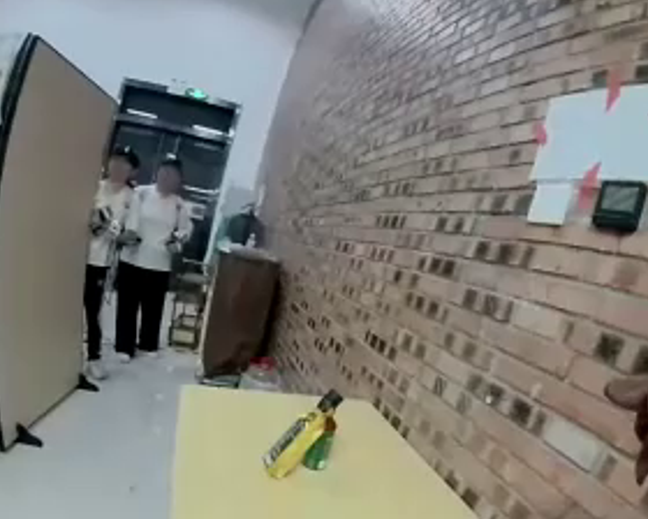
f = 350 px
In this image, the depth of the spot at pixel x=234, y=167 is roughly 5.644 m.
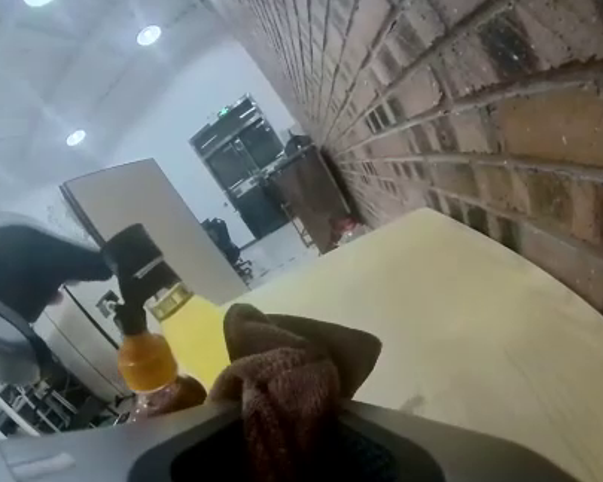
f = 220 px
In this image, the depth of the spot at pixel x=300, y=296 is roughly 0.382 m.
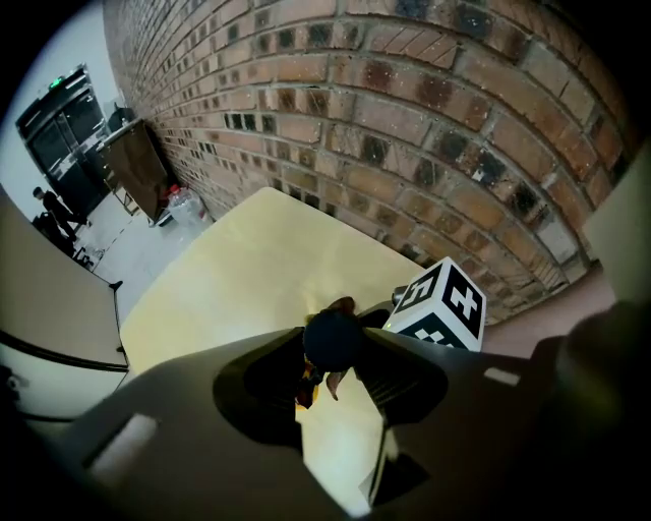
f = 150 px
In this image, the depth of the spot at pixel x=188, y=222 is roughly 1.002 m.
